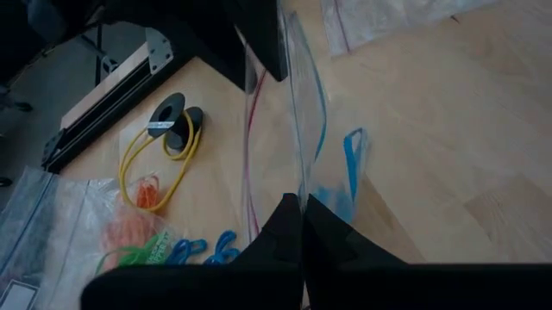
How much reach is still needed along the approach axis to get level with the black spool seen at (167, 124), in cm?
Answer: Still 23.8 cm.
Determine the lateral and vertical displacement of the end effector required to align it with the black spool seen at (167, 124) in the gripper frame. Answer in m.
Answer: The gripper should go 0.147 m left and 0.023 m down.
